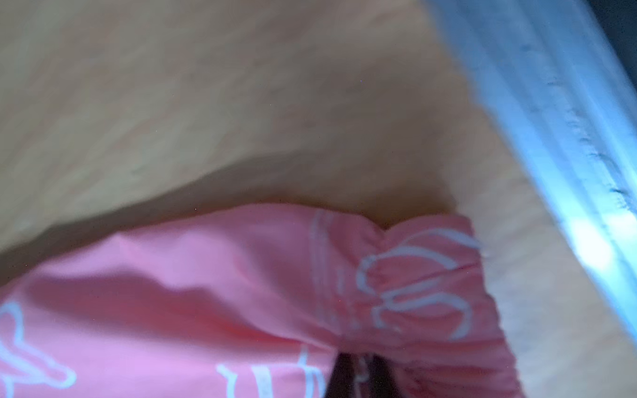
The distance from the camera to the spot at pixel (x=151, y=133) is 9.6 centimetres.
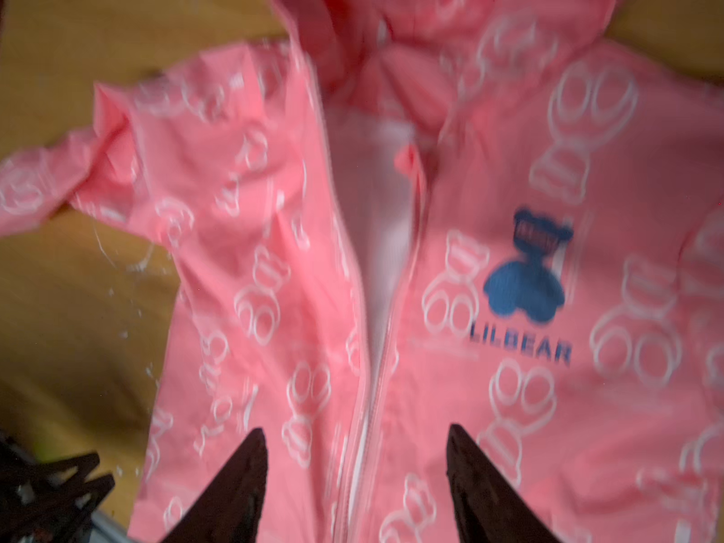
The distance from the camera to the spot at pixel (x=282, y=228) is 24.9 centimetres.
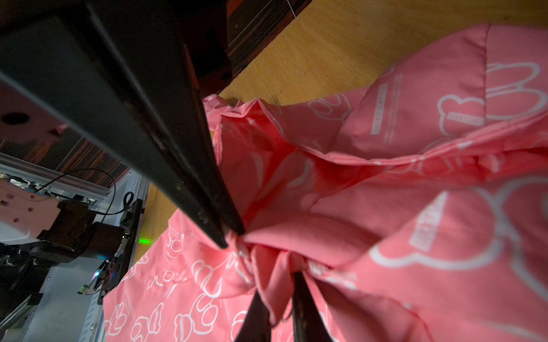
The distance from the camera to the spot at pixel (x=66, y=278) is 55.0 centimetres.
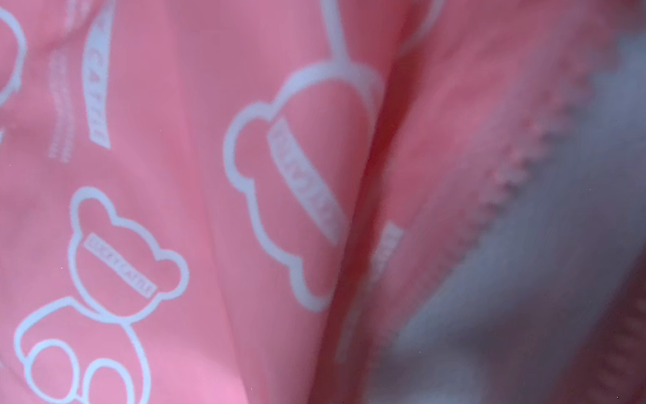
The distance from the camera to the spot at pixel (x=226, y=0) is 7.8 centimetres.
